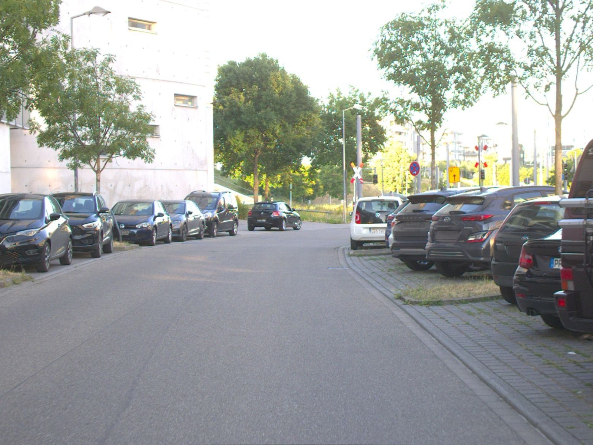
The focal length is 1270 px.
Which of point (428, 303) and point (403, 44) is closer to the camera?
point (428, 303)

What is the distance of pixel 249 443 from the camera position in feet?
26.1

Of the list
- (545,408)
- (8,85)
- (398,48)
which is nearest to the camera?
(545,408)

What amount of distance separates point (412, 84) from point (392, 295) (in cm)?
1529

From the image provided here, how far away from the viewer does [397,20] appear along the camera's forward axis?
35.0 meters

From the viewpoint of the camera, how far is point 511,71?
62.0ft

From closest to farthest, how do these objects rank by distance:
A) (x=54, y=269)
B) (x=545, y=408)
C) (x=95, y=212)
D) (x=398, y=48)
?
1. (x=545, y=408)
2. (x=54, y=269)
3. (x=95, y=212)
4. (x=398, y=48)

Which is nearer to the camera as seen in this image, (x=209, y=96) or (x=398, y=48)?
(x=398, y=48)

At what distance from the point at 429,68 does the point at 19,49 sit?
14.9 metres

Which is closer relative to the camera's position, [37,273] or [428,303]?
[428,303]

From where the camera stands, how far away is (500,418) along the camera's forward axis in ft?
29.2

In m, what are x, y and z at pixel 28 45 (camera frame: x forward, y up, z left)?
(23.16, 3.21, 4.90)

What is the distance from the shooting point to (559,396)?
31.7 feet

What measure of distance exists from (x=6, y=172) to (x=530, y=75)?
2770 cm

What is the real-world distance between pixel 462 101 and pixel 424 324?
19.9 meters

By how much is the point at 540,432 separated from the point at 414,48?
2596 cm

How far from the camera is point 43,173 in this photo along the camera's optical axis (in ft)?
167

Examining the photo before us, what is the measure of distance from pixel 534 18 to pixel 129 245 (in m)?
17.5

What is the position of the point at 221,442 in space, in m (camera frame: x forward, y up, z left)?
(7.93, -1.36, 0.47)

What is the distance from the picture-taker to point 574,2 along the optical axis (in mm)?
19907

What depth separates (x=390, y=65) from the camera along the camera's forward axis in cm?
3464

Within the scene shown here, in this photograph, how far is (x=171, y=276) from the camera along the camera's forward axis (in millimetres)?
23739

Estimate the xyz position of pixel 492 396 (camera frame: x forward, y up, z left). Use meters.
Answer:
(9.79, -1.33, -1.51)
